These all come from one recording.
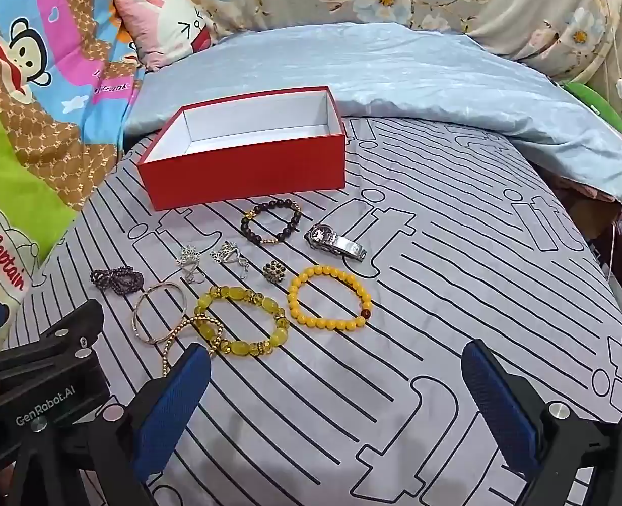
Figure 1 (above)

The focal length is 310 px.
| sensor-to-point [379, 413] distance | 0.180 m |
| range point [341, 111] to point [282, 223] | 0.266 m |
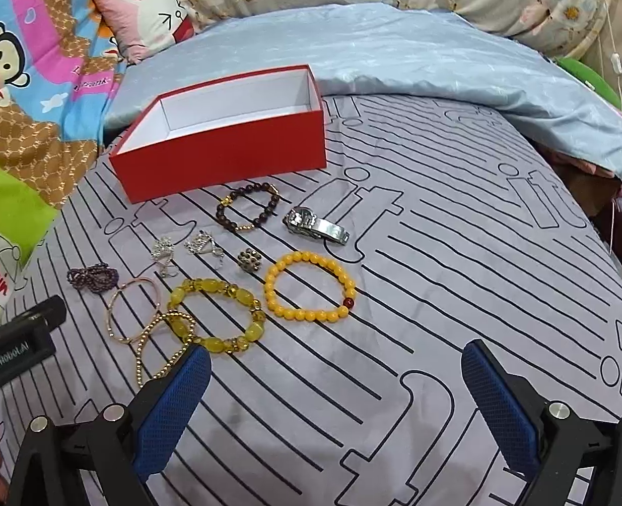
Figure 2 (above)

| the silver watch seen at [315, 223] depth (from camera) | 0.246 m |
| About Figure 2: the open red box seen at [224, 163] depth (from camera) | 0.296 m |
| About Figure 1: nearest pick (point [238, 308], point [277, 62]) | point [238, 308] |
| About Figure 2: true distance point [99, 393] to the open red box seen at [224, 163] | 0.238 m |
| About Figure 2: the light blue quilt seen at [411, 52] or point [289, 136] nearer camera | point [289, 136] |
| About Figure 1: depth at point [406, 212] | 0.307 m |
